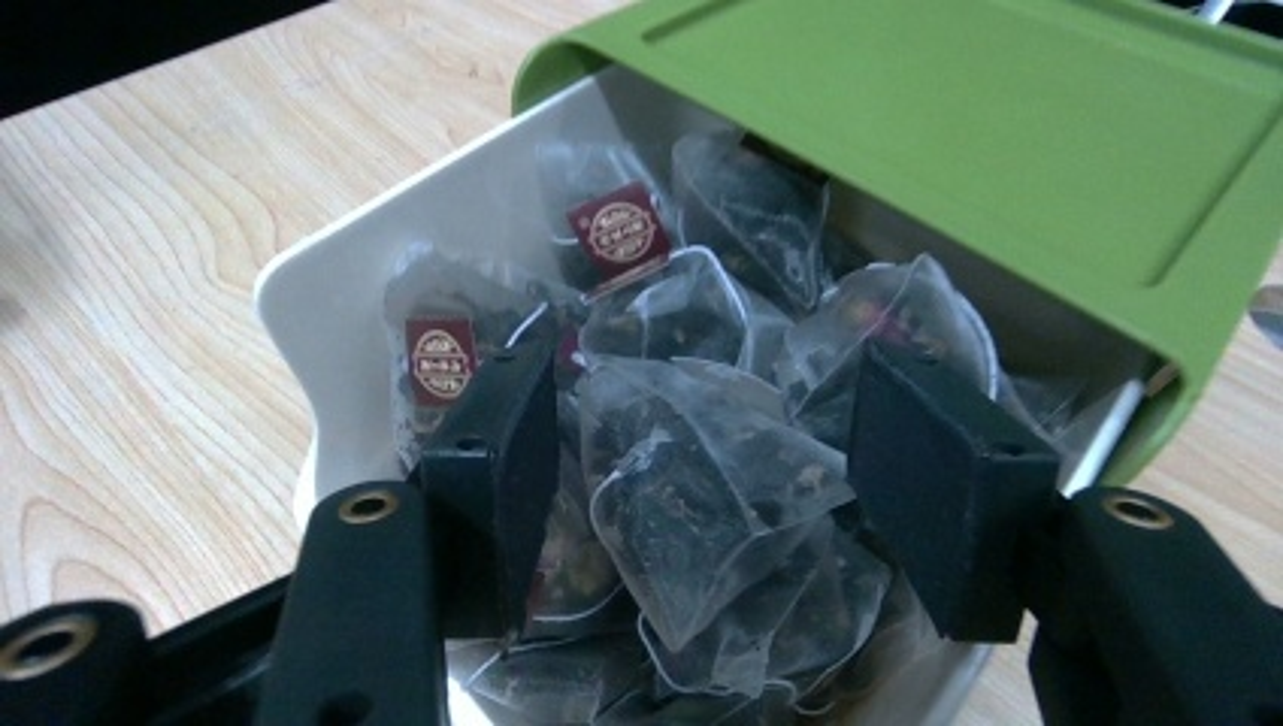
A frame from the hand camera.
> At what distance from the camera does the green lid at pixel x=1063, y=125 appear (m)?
Roughly 0.139 m from the viewpoint.
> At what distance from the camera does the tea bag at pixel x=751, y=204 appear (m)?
Roughly 0.133 m from the viewpoint.
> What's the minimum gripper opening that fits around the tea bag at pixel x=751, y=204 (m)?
Looks like 0.023 m.
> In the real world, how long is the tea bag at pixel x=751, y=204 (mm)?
Roughly 36 mm.
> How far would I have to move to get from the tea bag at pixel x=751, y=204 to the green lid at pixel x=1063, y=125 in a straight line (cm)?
The distance is about 7.0 cm.
